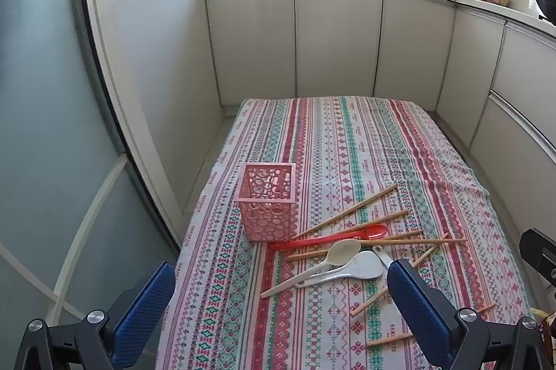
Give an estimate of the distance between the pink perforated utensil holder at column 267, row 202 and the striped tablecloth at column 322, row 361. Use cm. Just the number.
21.7
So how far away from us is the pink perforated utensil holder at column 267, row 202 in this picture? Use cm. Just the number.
32.2
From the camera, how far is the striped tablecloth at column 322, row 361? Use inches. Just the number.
10.3
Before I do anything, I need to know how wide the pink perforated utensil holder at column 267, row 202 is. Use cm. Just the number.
7.5
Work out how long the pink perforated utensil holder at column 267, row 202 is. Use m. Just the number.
0.119
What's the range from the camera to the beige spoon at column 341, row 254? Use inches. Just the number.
14.4
